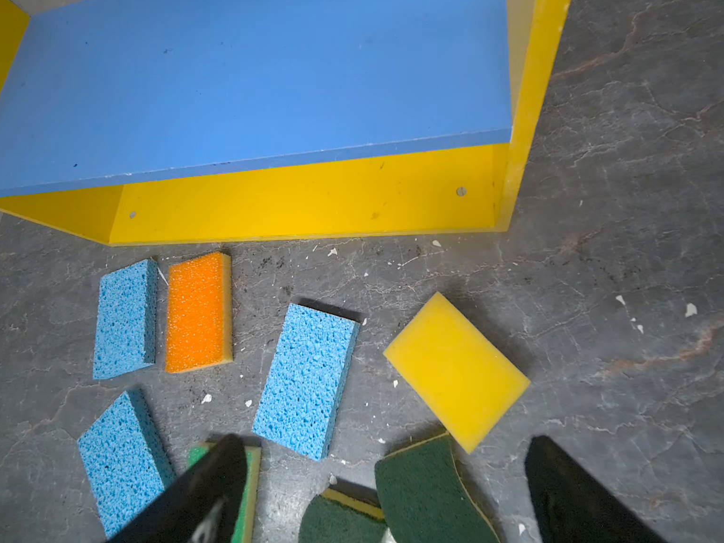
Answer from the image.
(1) In a pixel editor, which arrow, left or right, would you hold to drag a marker placed on the light blue sponge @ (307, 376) over to the scourer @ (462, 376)?
Options: left | right
Solution: right
(2) Trading the positions of the scourer and the light blue sponge, which of them, the light blue sponge or the scourer, moves to the left?
Options: the scourer | the light blue sponge
Solution: the scourer
